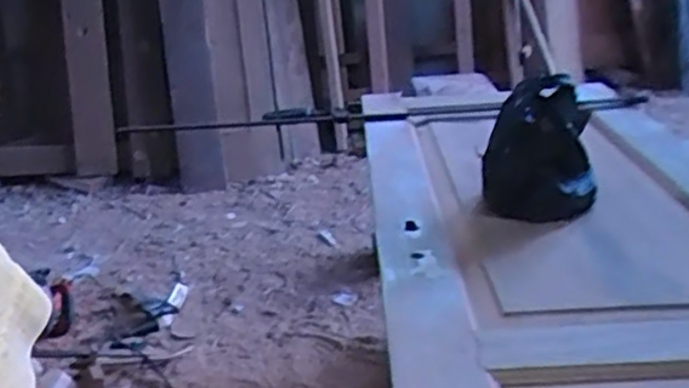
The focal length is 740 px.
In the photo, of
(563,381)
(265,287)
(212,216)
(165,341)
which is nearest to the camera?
(563,381)

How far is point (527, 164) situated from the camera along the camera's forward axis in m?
0.982

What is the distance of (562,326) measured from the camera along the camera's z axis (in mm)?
769

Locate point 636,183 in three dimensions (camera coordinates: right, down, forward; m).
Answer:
(0.413, -0.015, 1.044)

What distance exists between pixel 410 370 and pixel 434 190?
48.3 centimetres

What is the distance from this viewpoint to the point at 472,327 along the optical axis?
0.759 m

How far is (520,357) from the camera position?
72.3 centimetres

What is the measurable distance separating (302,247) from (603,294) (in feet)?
5.861

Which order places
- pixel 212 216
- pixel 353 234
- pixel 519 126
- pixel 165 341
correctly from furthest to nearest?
pixel 212 216 > pixel 353 234 > pixel 165 341 > pixel 519 126

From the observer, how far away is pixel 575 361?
71.5 centimetres

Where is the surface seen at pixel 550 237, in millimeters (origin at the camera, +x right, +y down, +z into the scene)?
(266, 56, 955)

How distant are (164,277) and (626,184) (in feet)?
5.908

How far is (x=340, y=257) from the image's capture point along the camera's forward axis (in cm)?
249.6

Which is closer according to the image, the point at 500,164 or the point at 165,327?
the point at 500,164

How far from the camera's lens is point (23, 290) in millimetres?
280

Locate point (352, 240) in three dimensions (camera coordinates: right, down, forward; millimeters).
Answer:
(27, 161, 2544)

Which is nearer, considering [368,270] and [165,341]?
[165,341]

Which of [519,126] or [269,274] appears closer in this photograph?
[519,126]

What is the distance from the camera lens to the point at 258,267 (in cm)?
246.3

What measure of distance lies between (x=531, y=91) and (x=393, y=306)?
0.336 meters

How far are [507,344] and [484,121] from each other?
2.454ft

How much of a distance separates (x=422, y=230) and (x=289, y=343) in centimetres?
115.9

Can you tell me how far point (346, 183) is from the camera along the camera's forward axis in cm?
298.2
